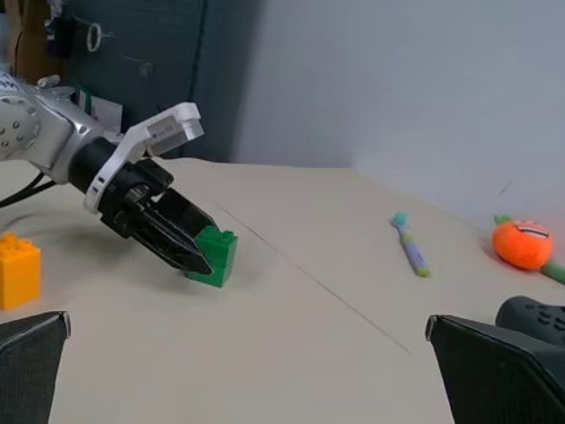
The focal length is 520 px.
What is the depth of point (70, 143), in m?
0.395
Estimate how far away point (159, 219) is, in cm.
39.3
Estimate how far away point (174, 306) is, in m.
0.384
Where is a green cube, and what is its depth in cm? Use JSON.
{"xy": [218, 244], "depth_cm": 41.5}
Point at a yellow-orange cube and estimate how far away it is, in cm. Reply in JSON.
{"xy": [8, 261], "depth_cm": 32.9}
